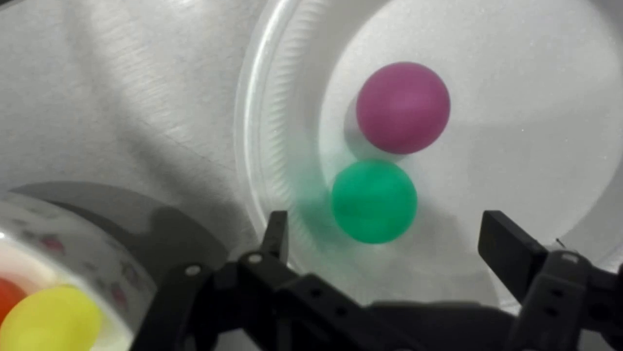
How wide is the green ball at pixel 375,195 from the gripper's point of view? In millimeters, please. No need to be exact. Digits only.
40
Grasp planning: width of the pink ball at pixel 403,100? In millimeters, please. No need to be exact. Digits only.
40
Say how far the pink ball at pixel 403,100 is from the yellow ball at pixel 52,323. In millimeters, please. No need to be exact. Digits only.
188
